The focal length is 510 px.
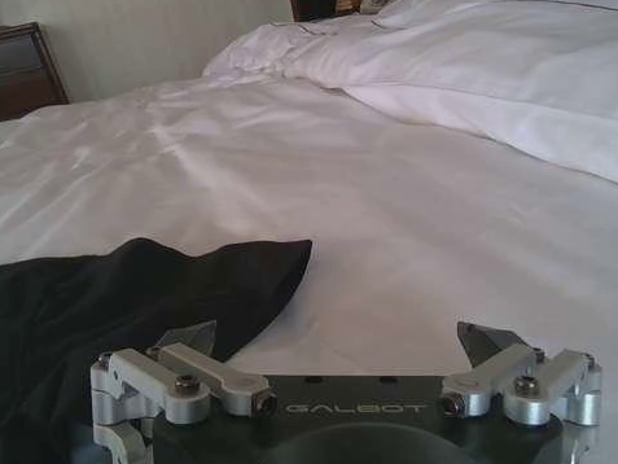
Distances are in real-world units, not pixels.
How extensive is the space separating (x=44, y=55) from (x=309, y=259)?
9.144 ft

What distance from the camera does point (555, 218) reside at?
11.63 inches

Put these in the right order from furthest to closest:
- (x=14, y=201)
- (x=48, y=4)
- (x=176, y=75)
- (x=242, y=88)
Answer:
1. (x=176, y=75)
2. (x=48, y=4)
3. (x=242, y=88)
4. (x=14, y=201)

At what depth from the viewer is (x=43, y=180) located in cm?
60.7

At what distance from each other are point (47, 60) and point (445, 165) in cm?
274.8

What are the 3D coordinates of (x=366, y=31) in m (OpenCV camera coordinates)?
(0.090, -0.316, 0.788)

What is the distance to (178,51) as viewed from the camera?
3.236 metres

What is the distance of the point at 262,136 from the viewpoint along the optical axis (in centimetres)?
58.4

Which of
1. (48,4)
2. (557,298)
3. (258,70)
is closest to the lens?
(557,298)

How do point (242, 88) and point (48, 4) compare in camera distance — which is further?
point (48, 4)

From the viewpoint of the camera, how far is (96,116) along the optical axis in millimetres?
1065

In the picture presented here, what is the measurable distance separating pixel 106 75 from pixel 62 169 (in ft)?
9.130

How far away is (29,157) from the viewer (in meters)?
0.770

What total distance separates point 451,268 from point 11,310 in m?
0.283

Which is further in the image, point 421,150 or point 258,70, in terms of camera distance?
point 258,70

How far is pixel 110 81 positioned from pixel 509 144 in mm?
3203

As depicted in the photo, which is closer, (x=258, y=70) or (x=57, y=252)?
(x=57, y=252)

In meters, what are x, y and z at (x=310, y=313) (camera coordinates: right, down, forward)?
(0.001, 0.043, 0.270)

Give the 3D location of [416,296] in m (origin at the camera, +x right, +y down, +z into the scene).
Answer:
(0.055, 0.033, 0.259)

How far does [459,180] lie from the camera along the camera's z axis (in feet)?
1.187

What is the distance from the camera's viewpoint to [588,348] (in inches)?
8.16

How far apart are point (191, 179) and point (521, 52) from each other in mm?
331

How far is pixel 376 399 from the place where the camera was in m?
0.125
